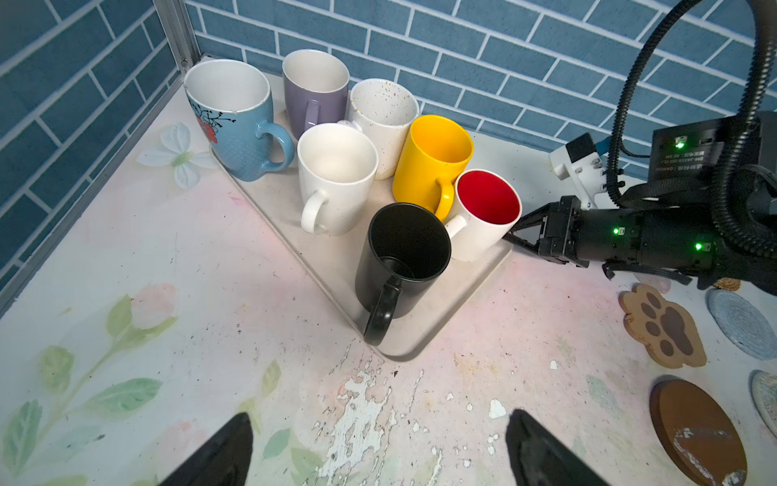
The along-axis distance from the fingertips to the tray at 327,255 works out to 24.3 cm.
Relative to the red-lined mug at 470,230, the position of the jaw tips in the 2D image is lower.
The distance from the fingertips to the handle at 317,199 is 20.5 cm.
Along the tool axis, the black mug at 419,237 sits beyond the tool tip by 22.0 cm.
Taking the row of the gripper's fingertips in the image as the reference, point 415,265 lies above it.
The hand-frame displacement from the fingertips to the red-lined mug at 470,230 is 10.9 cm to the right, 3.1 cm down and 24.3 cm forward.
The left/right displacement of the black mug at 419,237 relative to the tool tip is 4.4 cm to the right.
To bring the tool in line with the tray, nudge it left.
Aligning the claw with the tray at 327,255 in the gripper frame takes 6.5 cm to the left and 6.2 cm down.
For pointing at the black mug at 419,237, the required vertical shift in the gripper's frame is down.
